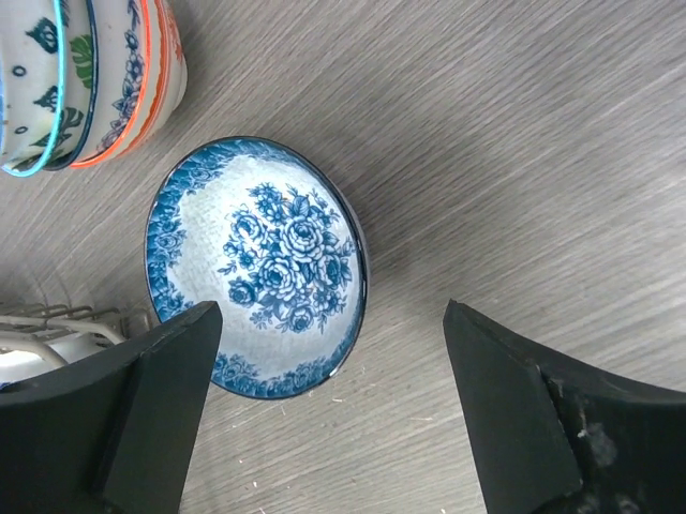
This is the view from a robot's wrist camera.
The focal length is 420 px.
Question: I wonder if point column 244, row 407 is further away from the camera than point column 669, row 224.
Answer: yes

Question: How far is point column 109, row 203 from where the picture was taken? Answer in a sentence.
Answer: Its depth is about 0.292 m.

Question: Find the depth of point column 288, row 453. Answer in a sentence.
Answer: I'd say 0.262 m.

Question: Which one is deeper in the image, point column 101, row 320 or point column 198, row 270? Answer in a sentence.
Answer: The farther one is point column 101, row 320.

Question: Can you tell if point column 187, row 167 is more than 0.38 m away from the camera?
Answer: no

